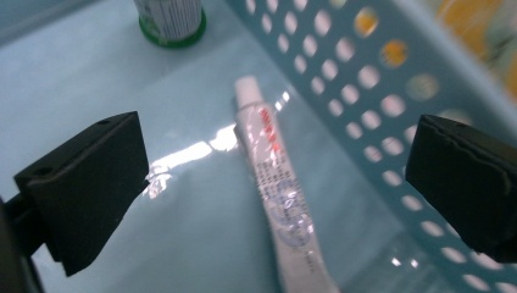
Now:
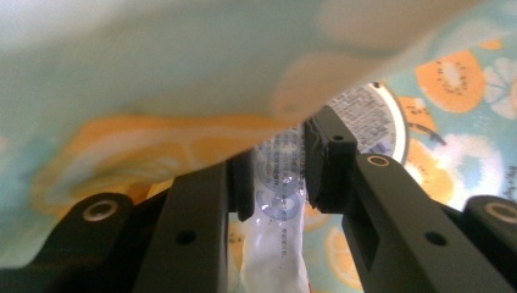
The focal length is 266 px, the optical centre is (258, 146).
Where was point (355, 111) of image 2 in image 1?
out of view
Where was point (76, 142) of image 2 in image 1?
out of view
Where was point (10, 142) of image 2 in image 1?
out of view
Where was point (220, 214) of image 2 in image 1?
on the gripper
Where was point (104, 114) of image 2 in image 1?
out of view
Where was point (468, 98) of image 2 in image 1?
out of view
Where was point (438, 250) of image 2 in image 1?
on the gripper
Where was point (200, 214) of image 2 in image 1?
on the gripper
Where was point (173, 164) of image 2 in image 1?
out of view
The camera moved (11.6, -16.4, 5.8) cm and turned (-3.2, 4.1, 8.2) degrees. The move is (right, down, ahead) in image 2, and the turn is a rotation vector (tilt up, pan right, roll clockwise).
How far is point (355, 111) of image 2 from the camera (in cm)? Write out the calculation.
In image 1: out of view, so can't triangulate
Depth by eye: about 12.5 cm
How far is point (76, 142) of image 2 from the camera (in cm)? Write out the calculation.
In image 1: out of view, so can't triangulate
Depth by eye: about 7.1 cm
